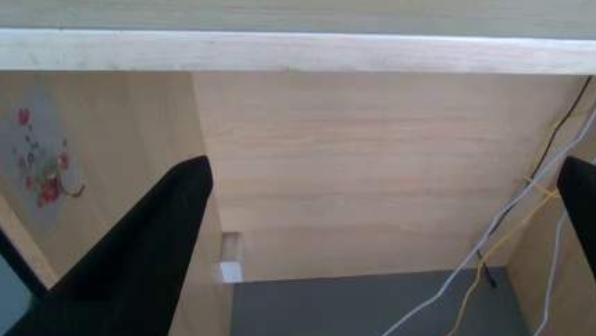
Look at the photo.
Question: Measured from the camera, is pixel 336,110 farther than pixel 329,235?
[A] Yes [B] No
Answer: [B]

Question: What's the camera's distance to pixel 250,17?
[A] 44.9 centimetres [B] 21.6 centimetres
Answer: [B]

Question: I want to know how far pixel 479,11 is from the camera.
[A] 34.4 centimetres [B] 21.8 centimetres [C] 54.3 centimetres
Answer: [B]

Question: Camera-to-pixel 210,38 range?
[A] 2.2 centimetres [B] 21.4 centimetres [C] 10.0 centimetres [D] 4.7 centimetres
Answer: [B]

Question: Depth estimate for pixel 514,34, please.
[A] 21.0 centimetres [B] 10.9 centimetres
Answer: [A]

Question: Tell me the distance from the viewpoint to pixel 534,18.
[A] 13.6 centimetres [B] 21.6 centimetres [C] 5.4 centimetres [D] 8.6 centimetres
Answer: [B]

